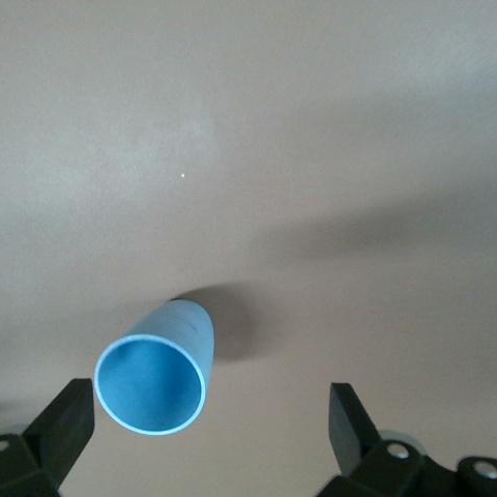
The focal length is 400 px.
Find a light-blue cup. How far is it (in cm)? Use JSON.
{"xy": [153, 372], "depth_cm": 35.1}
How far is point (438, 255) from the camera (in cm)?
34.0
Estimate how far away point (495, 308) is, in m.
0.348
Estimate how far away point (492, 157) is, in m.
0.314
